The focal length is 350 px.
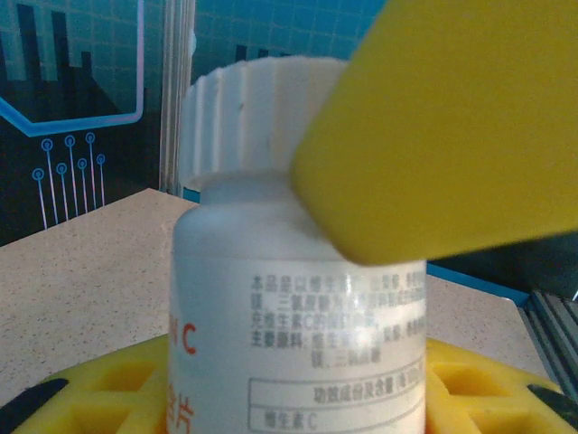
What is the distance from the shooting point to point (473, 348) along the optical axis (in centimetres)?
44.1

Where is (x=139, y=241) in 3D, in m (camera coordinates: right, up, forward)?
(-0.228, -0.039, 0.535)

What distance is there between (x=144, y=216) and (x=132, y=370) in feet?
1.922

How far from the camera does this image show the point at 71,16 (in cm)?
46.9

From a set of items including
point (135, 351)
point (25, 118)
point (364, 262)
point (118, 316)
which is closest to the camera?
point (364, 262)

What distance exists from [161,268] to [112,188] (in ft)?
0.782

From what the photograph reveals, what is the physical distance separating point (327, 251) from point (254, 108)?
0.85 inches

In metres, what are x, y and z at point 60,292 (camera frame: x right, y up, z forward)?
(-0.267, -0.089, 0.406)

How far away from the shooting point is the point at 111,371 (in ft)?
0.216

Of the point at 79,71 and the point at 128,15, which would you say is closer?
the point at 79,71

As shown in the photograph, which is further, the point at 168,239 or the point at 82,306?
the point at 168,239

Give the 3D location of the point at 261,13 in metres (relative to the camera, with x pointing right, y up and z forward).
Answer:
(-0.047, 0.349, 0.600)

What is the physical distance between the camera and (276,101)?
4.6cm

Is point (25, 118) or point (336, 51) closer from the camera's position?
point (25, 118)

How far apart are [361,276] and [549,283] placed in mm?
702

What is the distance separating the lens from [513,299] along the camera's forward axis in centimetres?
60.6

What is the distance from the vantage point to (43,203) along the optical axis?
509 mm

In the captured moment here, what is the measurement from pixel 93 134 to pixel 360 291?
61.9 cm

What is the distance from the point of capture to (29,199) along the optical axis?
1.596ft

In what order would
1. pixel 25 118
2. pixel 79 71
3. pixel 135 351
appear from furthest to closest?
1. pixel 79 71
2. pixel 25 118
3. pixel 135 351

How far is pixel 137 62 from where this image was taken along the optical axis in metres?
0.599

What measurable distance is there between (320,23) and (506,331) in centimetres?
54.8

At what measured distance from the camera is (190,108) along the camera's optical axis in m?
0.057
